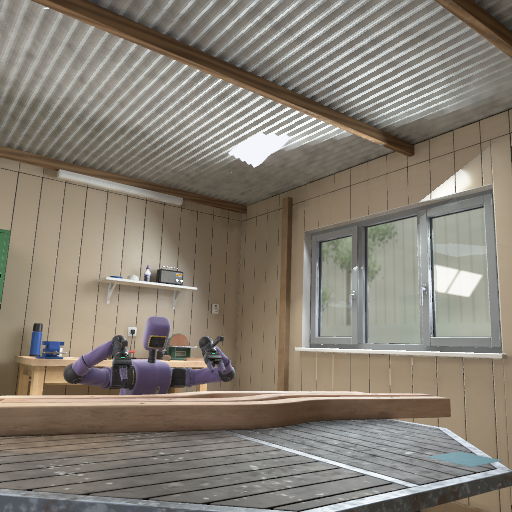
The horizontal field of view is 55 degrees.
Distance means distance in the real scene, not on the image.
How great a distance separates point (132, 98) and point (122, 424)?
7.752 feet

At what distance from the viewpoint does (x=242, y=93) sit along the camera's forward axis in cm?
304.2

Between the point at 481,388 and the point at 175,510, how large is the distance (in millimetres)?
2745

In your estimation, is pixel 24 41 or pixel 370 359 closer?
pixel 24 41

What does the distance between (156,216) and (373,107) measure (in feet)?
8.158

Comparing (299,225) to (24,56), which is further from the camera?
(299,225)

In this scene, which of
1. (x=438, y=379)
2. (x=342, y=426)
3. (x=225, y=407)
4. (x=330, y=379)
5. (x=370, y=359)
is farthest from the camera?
(x=330, y=379)

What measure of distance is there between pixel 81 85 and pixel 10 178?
4.940 ft

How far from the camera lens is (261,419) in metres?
1.512

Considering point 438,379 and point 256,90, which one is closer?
point 256,90

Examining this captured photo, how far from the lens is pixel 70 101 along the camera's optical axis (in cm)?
320.9

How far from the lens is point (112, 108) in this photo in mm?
3313

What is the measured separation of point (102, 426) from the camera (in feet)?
4.368

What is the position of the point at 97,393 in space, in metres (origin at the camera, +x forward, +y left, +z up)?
(4.266, 1.390, -1.206)

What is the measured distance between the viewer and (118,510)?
2.463 feet

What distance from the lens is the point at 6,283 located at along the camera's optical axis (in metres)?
3.953

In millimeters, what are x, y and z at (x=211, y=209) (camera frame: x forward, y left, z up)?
(5225, 478, 500)

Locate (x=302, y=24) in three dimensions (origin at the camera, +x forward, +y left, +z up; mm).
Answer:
(2376, -227, 1131)

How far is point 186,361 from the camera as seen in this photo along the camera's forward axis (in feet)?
13.542

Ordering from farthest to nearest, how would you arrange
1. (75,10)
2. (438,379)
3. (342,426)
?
(438,379) > (75,10) > (342,426)

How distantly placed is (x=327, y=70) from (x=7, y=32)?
1714mm

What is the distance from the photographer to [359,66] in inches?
106.15

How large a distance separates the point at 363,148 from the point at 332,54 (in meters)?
1.287
